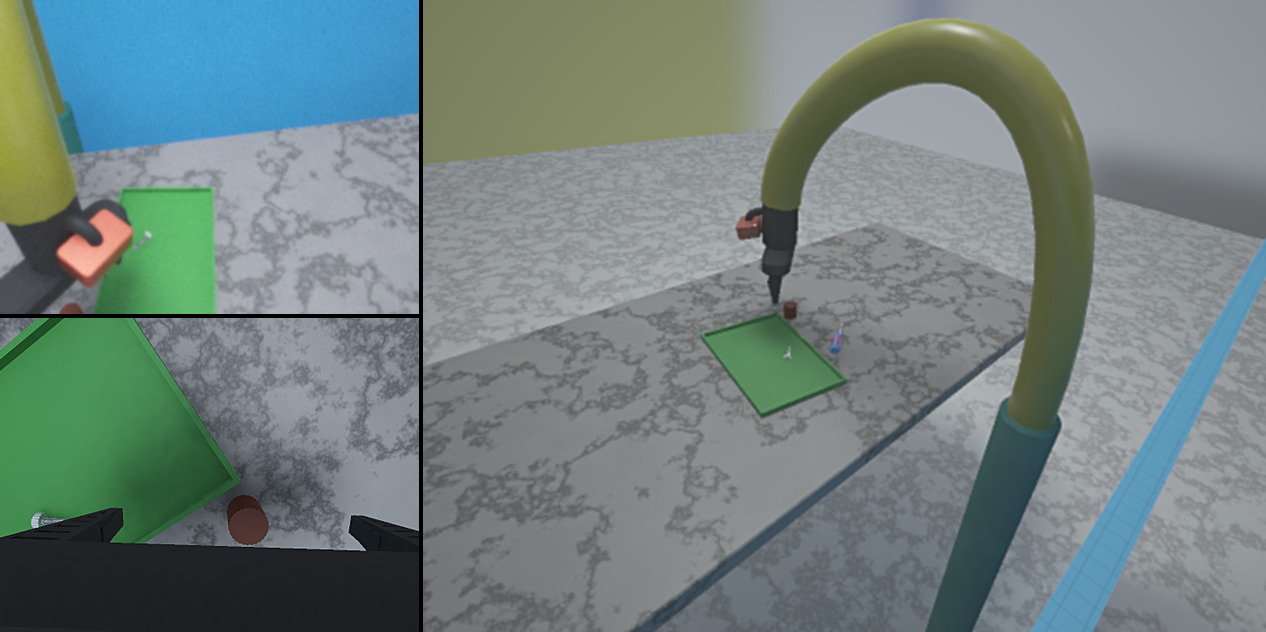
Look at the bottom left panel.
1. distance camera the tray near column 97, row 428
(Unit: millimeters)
170 millimeters
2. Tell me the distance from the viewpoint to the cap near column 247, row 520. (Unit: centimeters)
15.6 centimeters
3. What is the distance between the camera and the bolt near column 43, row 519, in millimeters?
178 millimeters
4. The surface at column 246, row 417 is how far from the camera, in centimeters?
16.9 centimeters
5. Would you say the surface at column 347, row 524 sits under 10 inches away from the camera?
Yes
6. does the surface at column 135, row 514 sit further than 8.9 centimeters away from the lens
Yes
